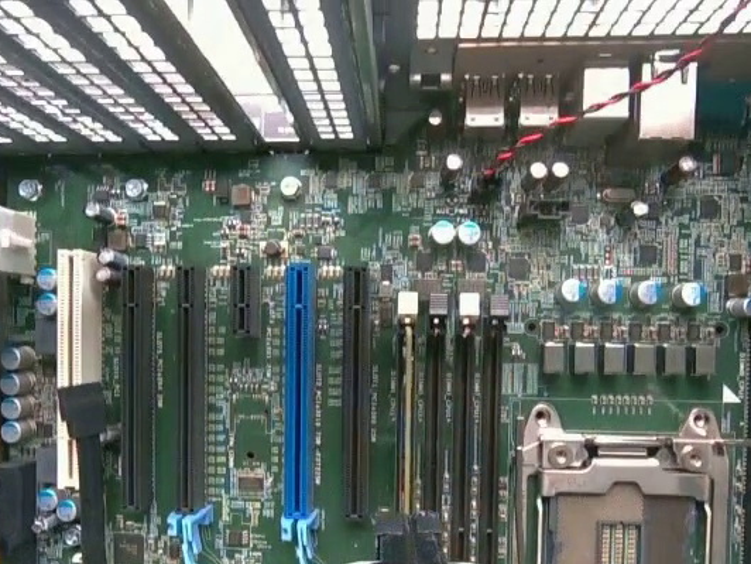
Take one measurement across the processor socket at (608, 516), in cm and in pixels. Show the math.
Actual span: about 7.5 cm
Edge pixels: (517, 513), (727, 521)
Span in the image = sqrt((727 - 517)^2 + (521 - 513)^2) = 210 px
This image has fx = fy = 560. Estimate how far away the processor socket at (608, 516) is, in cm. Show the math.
Distance = focal length * actual span / span in the image = 560 * 7.5 / 210 = 20.0 cm
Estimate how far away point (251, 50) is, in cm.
13.1
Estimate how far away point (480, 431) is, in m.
0.200
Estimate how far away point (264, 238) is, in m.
0.206
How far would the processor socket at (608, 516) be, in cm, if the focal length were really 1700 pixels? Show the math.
Distance = focal length * actual span / span in the image = 1700 * 7.5 / 210 = 60.7 cm
